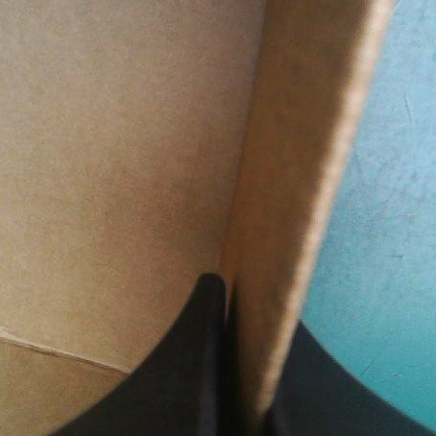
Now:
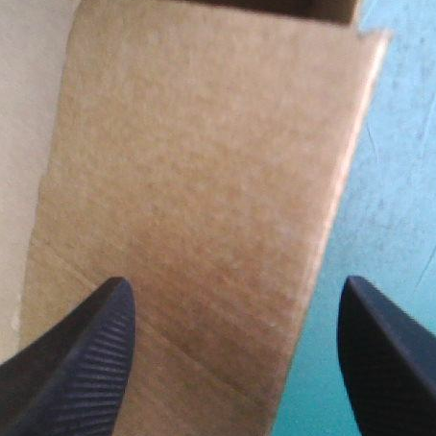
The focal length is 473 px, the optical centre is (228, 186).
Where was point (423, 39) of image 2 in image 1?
out of view
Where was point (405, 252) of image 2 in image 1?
out of view
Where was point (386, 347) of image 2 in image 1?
on the gripper
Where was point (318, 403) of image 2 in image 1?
hidden
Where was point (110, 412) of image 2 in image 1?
on the gripper
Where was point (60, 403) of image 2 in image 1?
on the gripper
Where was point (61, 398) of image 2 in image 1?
on the gripper
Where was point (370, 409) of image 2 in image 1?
on the gripper
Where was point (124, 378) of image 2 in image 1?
on the gripper
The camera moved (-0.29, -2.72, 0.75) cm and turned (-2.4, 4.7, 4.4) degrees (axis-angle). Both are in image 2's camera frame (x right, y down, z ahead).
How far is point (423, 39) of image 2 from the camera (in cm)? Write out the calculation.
Same point in image 1: out of view, so can't triangulate
Depth ≈ 20.0 cm
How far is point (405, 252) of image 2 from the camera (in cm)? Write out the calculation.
Same point in image 1: out of view, so can't triangulate
Depth ≈ 21.7 cm
